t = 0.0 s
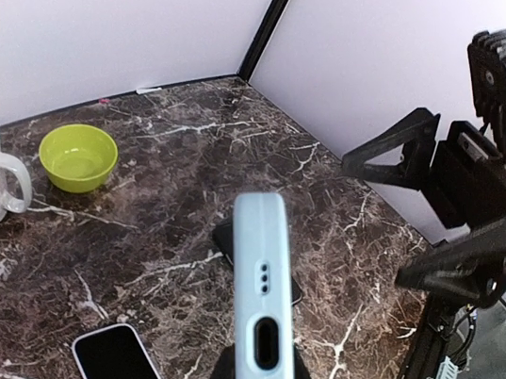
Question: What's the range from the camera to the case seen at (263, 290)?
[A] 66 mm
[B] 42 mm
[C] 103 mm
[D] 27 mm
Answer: [A]

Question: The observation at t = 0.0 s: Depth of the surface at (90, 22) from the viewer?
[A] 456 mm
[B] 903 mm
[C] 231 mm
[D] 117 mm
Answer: [A]

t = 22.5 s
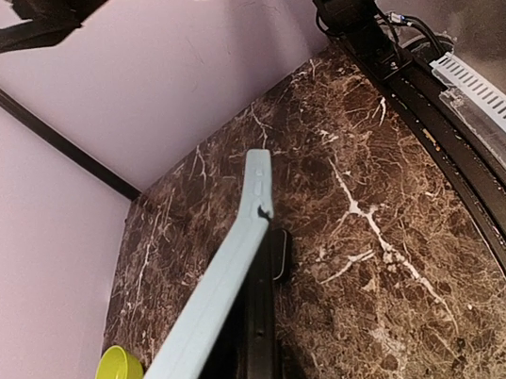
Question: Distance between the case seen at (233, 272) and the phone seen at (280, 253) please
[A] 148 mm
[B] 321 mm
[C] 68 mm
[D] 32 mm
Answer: [B]

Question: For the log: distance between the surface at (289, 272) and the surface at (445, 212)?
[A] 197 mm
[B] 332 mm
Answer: [A]

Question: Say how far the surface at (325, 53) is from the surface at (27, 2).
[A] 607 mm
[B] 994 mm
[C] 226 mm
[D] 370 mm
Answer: [A]

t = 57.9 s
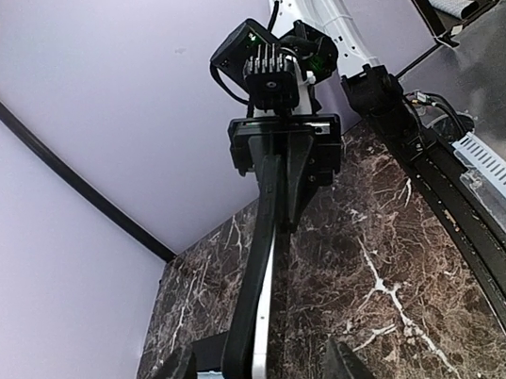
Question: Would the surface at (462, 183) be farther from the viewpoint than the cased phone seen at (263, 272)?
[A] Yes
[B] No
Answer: [A]

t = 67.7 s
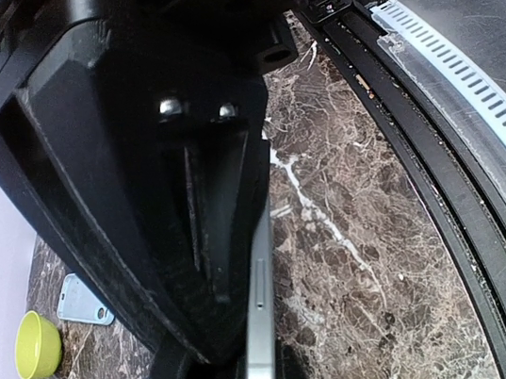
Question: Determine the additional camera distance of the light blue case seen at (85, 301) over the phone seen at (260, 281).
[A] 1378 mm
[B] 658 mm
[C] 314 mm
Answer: [C]

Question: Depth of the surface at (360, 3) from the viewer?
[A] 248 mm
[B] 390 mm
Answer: [B]

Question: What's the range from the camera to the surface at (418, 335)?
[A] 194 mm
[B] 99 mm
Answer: [A]

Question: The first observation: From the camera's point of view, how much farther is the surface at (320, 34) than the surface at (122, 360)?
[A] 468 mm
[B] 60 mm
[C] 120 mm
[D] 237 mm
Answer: [A]

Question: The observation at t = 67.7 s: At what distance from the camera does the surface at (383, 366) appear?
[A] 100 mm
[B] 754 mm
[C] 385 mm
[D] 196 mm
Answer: [D]

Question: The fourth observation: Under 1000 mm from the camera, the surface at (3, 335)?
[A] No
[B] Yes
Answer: [B]

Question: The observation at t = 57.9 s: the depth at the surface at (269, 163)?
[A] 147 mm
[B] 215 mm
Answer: [B]

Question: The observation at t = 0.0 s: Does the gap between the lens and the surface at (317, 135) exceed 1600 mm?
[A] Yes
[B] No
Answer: [B]

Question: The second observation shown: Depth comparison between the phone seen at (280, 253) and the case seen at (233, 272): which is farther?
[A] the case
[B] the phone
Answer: [B]

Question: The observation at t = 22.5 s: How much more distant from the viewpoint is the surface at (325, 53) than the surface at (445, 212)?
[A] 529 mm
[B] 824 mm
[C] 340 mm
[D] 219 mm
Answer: [C]

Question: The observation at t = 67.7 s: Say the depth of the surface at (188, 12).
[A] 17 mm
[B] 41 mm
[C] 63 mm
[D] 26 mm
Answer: [C]

